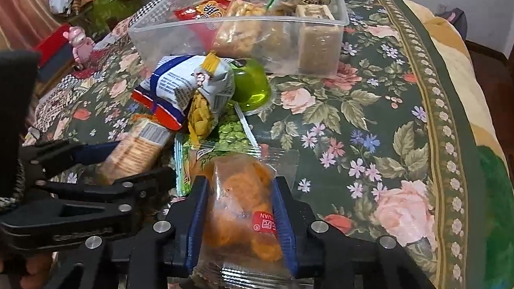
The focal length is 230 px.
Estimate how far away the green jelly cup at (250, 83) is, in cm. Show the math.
Real span ≈ 5.2 cm
Edge pixels: (249, 58), (252, 114)
Span in the image = √((252 − 249)² + (114 − 58)²) = 56 px
Distance from the camera = focal length × real span / span in the image = 230 × 5.2 / 56 = 21.4 cm
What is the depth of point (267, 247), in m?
0.095
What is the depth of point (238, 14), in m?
0.251
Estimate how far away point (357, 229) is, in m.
0.125
